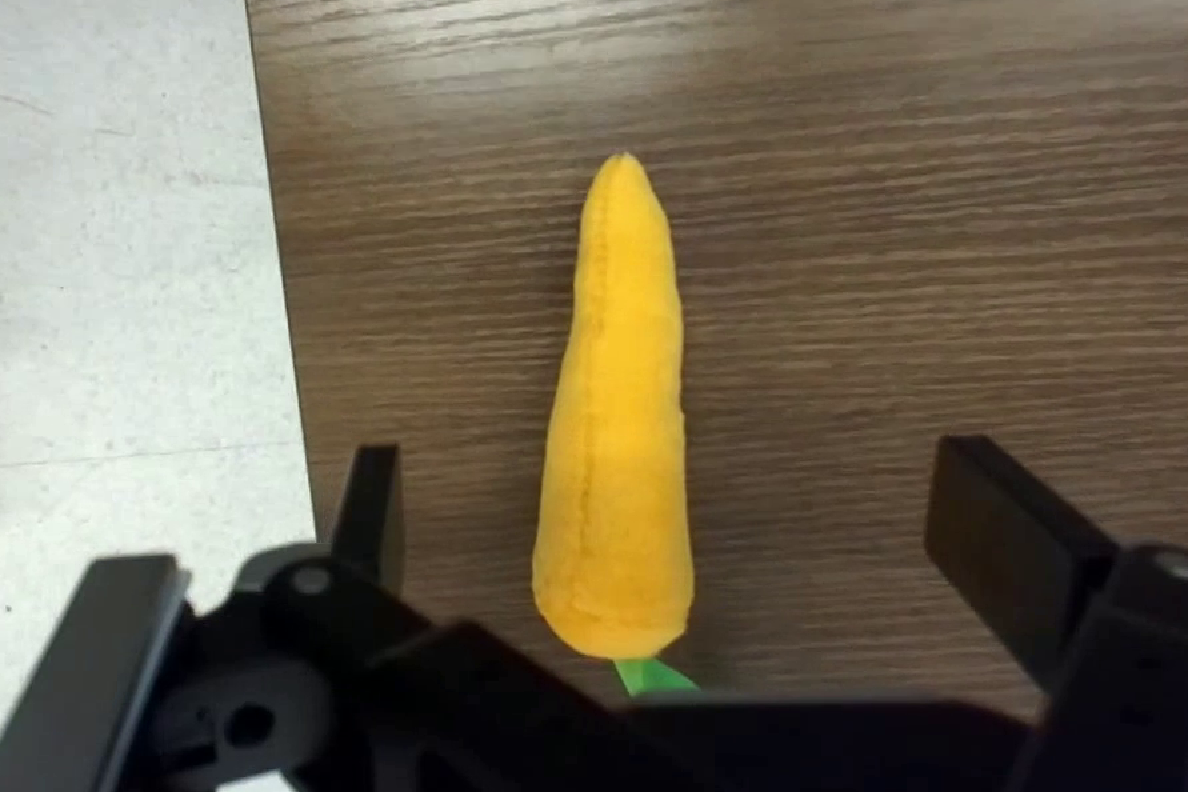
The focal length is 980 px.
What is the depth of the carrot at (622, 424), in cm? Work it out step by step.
Physical size: about 2.9 cm
Edges: (548, 425), (684, 424)
Apparent size = sqrt((684 - 548)^2 + (425 - 424)^2) = 136 px
Distance = focal length * physical size / apparent size = 980 * 2.9 / 136 = 20.9 cm
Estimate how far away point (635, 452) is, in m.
0.201
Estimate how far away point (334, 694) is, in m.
0.103
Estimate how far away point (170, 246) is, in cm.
98.0
